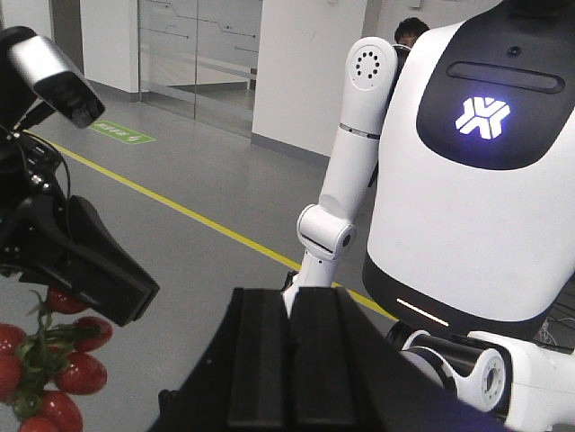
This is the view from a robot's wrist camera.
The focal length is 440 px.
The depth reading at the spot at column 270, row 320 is 0.10m.
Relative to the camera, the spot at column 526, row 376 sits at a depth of 0.40m.
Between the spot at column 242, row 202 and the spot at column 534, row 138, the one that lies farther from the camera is the spot at column 242, row 202.
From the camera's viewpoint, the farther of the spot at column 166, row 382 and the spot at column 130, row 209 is the spot at column 130, row 209.
